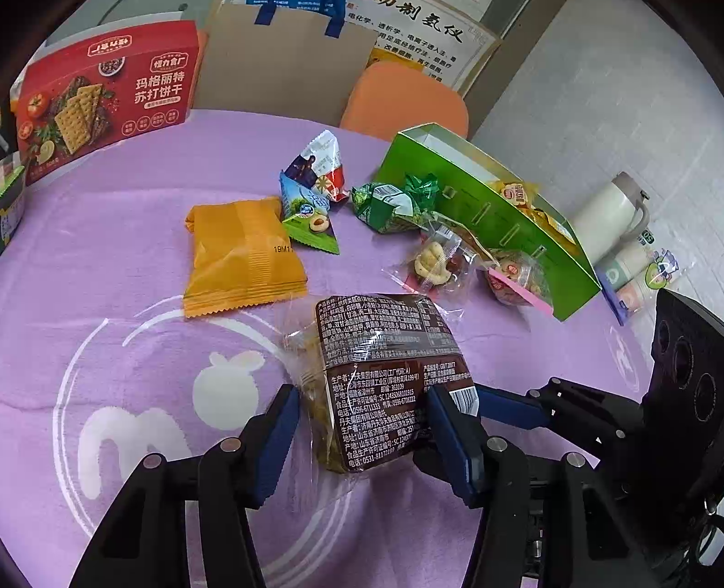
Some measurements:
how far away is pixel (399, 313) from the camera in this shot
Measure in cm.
Around 12.9 cm.
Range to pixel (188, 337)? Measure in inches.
Around 4.7 in.
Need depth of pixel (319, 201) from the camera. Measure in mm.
Around 183 mm.
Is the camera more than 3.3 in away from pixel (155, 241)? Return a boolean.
True
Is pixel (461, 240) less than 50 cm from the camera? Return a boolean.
True
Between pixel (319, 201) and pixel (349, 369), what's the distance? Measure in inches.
Around 4.8 in.
